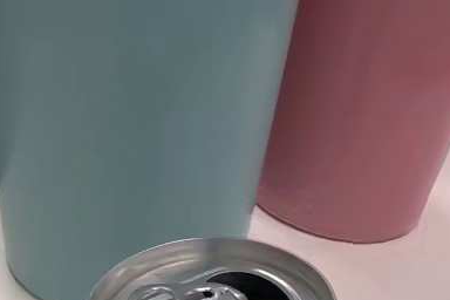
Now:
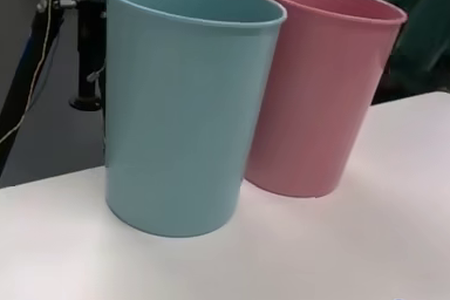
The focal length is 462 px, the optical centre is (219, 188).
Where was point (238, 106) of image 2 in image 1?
[232, 34]
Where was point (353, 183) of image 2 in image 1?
[442, 218]
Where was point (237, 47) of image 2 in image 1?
out of view
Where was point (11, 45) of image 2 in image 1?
hidden
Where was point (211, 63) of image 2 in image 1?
out of view
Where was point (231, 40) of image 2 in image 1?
out of view
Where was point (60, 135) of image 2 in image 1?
hidden
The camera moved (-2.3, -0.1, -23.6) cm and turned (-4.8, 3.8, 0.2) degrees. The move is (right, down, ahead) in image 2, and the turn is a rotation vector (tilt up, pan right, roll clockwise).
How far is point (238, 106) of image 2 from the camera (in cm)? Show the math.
Match in image 1: (232, 34)
Lens distortion: small
Without the rotation = (232, 34) rotated by (4.8, -3.8, -0.2) degrees = (201, -10)
Disparity in y = -10 - 106 = -116 px
Pixels from centre = -10 - 188 = -198 px
Depth = (focal length * move down - pixels from centre * move ahead) / disparity = (462 * (-0.1) - (-198) * (-23.6)) / (-116) = (-46.2 - 4672.8) / (-116) = -4719 / (-116) = 40.7 cm
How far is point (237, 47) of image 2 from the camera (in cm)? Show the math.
Match in image 1: out of view, so can't triangulate
Depth ≈ 36.9 cm
